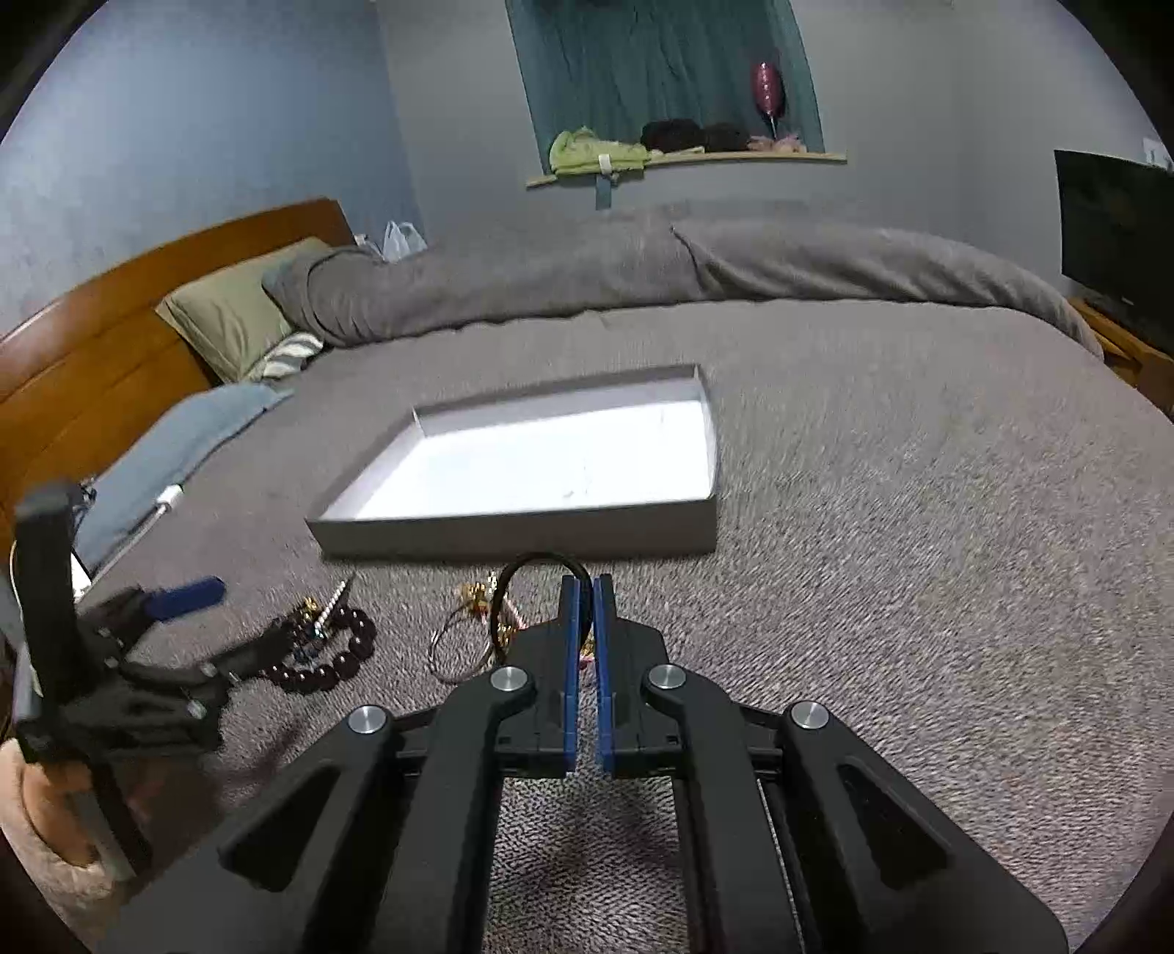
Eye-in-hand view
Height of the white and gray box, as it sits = 3.2 centimetres
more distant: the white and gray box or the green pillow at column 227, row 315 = the green pillow
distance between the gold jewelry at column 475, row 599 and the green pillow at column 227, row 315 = 121.4 centimetres
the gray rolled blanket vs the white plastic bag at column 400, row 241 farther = the white plastic bag
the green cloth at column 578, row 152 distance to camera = 178.6 centimetres
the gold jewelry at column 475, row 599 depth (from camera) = 24.0 centimetres
